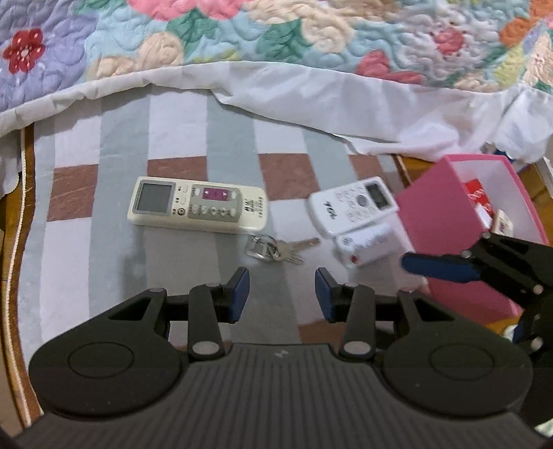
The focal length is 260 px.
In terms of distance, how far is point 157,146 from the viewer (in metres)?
0.282

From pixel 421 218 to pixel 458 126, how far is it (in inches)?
9.78

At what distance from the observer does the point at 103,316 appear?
66 mm

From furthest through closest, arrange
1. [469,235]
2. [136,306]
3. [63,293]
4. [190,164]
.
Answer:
1. [190,164]
2. [469,235]
3. [63,293]
4. [136,306]

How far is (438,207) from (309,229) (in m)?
0.158

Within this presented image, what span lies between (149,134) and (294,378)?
12.10 inches

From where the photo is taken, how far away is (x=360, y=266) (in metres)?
0.285

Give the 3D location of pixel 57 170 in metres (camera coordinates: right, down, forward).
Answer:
(-0.270, -0.055, 0.230)

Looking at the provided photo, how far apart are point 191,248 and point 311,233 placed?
13.0cm

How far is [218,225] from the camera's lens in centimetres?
24.8

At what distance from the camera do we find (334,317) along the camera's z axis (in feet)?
0.335

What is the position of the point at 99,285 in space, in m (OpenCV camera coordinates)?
(-0.171, 0.067, 0.200)

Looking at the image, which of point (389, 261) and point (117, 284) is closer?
point (117, 284)

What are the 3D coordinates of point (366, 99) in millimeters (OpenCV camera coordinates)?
(119, -157, 315)

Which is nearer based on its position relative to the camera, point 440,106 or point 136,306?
point 136,306

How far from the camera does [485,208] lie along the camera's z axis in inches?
15.00

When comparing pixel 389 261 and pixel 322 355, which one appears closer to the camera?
pixel 322 355

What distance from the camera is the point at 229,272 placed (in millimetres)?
244

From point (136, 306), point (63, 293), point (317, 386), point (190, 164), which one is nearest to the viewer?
point (317, 386)

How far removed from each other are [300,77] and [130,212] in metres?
0.246

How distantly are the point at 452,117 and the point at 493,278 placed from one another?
37.4 centimetres

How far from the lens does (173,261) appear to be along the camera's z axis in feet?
0.767

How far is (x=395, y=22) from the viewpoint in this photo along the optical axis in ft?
0.713
